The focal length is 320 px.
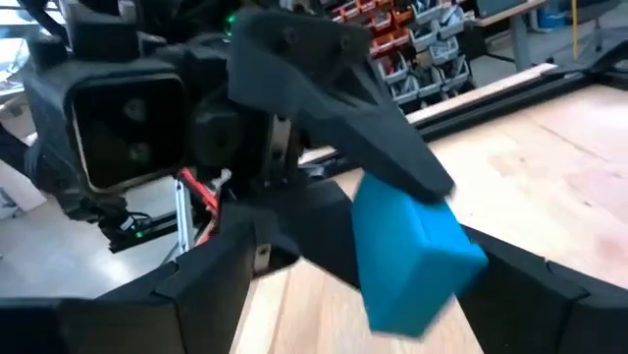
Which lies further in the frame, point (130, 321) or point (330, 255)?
point (330, 255)

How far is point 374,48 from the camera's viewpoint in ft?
6.784

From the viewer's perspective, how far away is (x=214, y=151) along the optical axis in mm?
134

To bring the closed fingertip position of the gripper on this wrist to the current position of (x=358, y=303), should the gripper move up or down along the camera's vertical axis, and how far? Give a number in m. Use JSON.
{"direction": "down", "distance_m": 0.102}

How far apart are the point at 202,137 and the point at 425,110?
0.636 metres

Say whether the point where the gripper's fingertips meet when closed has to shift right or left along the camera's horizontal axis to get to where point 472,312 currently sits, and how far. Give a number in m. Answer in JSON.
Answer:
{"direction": "right", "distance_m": 0.033}

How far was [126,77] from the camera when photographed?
0.108m

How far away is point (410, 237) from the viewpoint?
0.072 metres

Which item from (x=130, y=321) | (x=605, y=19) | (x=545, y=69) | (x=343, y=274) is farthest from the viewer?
(x=605, y=19)

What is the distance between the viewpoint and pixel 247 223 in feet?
0.337

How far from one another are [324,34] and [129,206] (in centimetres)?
78.8

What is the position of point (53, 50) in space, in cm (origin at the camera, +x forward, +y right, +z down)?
(10.4, -8.6, -4.3)

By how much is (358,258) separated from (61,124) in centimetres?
10.5

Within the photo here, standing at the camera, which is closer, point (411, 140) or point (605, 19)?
point (411, 140)

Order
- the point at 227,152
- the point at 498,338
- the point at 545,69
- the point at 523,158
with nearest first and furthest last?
the point at 498,338 < the point at 227,152 < the point at 523,158 < the point at 545,69

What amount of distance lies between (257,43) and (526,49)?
268.6 cm

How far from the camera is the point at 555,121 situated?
445 mm

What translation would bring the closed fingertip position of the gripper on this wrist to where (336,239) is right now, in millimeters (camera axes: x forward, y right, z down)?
(12, -3, 4)

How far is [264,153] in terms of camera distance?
0.473ft

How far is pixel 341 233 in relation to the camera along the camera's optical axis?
0.125 m

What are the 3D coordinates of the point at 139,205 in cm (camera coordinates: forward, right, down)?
(76.0, -42.0, 5.8)

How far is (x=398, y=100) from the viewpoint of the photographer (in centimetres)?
213.1

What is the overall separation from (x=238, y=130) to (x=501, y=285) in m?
0.108

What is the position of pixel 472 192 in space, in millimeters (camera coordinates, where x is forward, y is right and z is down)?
(387, 191, 14)

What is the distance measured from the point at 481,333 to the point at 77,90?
0.139 meters

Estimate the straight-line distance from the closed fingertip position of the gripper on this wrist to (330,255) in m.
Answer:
0.010

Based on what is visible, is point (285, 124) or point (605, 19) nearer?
point (285, 124)
